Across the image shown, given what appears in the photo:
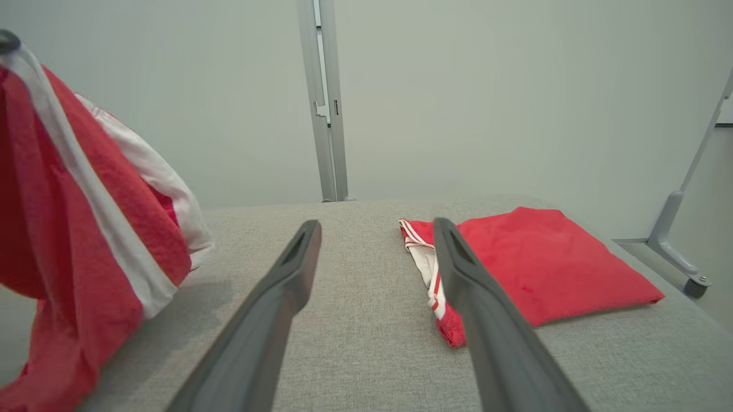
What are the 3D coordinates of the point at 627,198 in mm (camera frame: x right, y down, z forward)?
(759, -23, 794)

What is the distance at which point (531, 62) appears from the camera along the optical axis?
64.6 centimetres

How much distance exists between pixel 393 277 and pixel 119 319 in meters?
0.234

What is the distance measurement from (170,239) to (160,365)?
104 mm

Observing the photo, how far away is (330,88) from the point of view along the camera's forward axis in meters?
0.680

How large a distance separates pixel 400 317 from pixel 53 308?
0.255m

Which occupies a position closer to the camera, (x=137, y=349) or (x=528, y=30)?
(x=137, y=349)

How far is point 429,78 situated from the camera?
26.24 inches

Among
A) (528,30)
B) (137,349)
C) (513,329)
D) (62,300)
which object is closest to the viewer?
(513,329)

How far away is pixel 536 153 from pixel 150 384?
86.7 cm

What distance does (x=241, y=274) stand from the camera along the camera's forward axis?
314 millimetres

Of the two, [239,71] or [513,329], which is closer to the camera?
[513,329]

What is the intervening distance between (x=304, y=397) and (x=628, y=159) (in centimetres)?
96.6

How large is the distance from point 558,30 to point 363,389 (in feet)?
2.619

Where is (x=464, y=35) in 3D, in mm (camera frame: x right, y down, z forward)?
(221, -385, 625)

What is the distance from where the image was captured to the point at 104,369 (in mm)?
219

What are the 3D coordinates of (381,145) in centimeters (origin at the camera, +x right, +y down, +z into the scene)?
(3.9, -15.9, 74.5)

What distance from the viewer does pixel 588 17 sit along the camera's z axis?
23.58 inches

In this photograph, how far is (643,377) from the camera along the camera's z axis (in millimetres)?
205

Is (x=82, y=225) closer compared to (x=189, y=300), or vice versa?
(x=82, y=225)

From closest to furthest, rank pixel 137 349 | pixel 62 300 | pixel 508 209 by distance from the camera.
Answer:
pixel 62 300 < pixel 137 349 < pixel 508 209

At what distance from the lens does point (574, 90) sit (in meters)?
0.671

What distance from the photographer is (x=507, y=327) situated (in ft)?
0.214
